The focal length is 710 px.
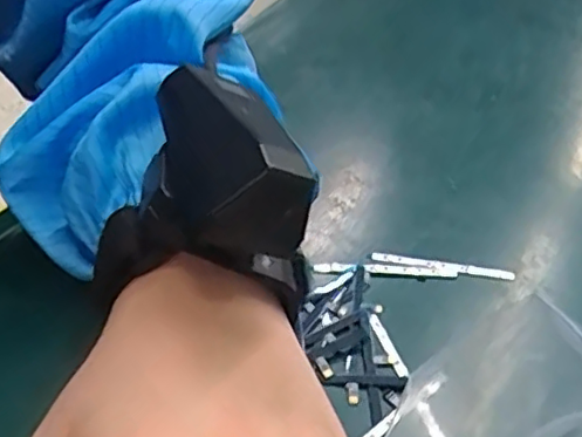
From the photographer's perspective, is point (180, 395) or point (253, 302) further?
point (253, 302)

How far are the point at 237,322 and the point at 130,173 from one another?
75 millimetres

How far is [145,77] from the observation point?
253 mm

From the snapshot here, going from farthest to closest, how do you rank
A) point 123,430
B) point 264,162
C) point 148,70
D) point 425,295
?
point 425,295 → point 148,70 → point 264,162 → point 123,430

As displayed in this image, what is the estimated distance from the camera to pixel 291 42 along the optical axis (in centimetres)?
46.6

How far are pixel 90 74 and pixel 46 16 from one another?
0.167ft

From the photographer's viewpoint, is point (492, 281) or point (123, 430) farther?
point (492, 281)

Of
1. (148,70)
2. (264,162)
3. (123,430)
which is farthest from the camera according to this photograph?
(148,70)

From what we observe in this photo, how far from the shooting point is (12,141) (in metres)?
0.275

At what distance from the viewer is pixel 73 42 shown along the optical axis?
30.4cm

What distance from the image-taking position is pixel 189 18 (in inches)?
10.51

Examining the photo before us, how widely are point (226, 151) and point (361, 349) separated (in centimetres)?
10.5

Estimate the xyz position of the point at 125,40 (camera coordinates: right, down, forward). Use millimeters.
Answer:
(-63, -68, 269)

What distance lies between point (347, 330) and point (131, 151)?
0.344ft

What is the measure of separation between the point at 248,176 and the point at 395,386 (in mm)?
107

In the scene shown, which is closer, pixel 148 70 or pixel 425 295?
pixel 148 70

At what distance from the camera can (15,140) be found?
275 millimetres

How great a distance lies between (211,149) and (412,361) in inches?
4.51

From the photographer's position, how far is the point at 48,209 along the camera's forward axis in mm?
270

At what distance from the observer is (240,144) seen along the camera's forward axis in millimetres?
197

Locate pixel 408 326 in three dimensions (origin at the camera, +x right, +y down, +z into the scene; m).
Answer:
(0.046, 0.042, 0.276)

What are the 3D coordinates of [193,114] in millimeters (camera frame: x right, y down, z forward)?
(-30, -32, 219)

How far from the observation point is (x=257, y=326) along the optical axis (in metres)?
0.217
